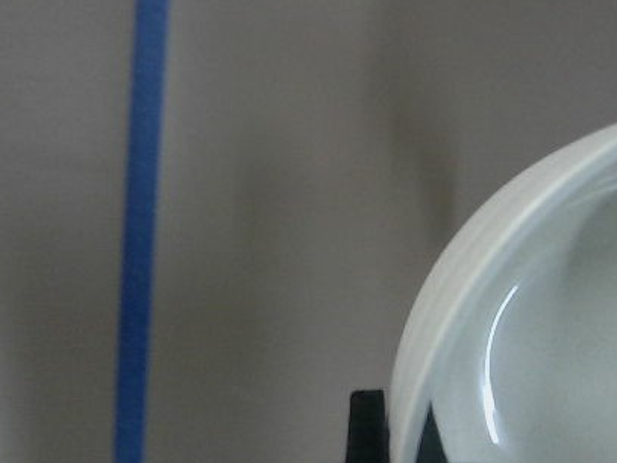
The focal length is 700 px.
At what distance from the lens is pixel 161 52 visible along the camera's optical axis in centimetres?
21.2

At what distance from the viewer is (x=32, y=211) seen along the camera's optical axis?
8.59 inches

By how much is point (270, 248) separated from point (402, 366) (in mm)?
94

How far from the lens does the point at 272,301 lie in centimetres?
23.5

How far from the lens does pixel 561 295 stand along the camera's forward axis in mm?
201

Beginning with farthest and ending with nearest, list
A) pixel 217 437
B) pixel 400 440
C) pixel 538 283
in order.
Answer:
pixel 217 437 > pixel 538 283 > pixel 400 440

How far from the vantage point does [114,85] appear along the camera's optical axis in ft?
0.697

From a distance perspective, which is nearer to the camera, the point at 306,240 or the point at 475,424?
the point at 475,424

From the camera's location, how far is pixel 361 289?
0.782 feet

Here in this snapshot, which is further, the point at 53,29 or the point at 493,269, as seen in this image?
the point at 53,29

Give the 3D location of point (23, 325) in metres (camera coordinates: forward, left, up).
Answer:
(0.226, 0.089, -0.029)

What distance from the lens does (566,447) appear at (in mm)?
207

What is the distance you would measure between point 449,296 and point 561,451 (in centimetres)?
9.7

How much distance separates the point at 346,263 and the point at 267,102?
0.059 m

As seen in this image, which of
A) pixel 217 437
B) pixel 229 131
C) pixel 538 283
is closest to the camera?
pixel 538 283

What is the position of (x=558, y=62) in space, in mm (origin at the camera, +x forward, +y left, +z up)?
(229, -83, 56)

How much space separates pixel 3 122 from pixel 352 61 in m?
0.107

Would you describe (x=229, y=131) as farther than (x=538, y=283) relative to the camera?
Yes

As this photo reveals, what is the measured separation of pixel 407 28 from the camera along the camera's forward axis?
21.9 centimetres

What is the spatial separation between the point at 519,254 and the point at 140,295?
0.387 feet

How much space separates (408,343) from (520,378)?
0.071m

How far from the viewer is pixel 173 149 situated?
0.219 m

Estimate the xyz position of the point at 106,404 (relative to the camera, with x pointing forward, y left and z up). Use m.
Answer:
(0.236, 0.066, -0.056)
